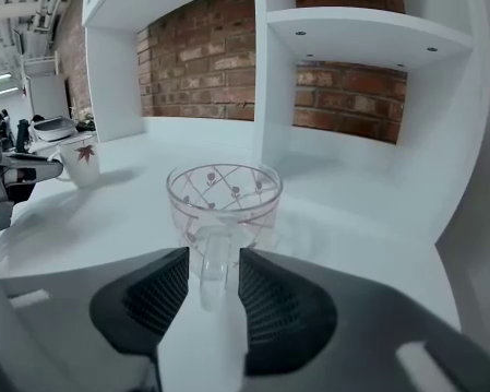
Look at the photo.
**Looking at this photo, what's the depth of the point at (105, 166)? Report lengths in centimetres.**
around 31.2 centimetres

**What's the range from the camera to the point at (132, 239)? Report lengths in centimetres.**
around 15.5 centimetres

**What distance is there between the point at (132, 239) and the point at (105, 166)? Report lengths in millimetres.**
around 292 millimetres

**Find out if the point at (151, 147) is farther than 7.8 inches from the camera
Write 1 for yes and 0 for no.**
1

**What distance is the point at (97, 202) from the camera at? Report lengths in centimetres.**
around 19.7 centimetres

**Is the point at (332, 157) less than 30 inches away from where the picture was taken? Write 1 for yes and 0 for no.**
1

